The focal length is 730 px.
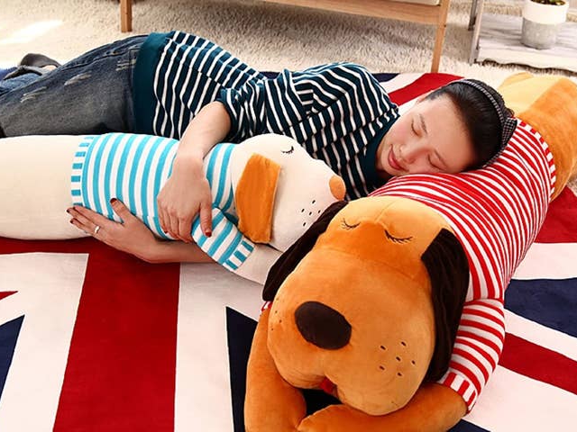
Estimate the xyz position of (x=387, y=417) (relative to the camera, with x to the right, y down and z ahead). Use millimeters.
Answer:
(107, 218, 788)

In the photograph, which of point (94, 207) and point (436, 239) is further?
point (94, 207)

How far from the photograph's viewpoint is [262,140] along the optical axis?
102cm

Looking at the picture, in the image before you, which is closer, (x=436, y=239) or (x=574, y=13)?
(x=436, y=239)

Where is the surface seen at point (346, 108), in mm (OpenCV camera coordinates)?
(92, -171, 1158)

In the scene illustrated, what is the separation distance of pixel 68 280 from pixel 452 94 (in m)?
0.63

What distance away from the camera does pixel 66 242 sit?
1.18 m

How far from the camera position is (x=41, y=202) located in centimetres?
110

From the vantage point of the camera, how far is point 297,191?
0.98 m

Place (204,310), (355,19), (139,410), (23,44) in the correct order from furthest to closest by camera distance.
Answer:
1. (355,19)
2. (23,44)
3. (204,310)
4. (139,410)

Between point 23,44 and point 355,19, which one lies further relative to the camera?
point 355,19

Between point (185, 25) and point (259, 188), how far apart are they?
1409 millimetres

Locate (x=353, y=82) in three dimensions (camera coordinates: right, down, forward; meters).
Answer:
(0.10, -0.21, 1.17)

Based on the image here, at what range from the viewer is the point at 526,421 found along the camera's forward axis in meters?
0.92

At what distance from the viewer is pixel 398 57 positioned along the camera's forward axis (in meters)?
2.14

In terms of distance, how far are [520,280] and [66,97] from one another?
82cm

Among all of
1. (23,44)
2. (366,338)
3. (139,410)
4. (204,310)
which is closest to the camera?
(366,338)

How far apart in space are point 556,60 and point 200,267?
4.61 ft

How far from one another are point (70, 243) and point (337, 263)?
0.57 metres

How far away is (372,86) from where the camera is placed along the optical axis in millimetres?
1189

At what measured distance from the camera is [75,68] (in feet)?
4.14

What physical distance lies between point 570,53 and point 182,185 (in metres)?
1.51

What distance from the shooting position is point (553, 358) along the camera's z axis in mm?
1034
